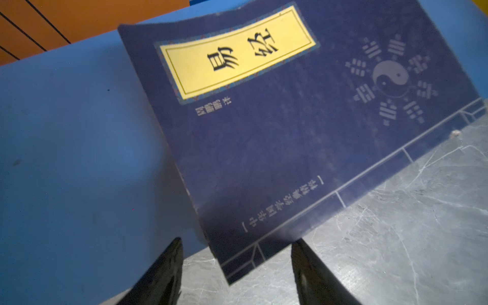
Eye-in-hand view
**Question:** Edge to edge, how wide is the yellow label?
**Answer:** 3cm

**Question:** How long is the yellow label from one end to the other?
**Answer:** 9cm

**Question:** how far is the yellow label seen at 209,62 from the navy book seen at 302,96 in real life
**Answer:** 6cm

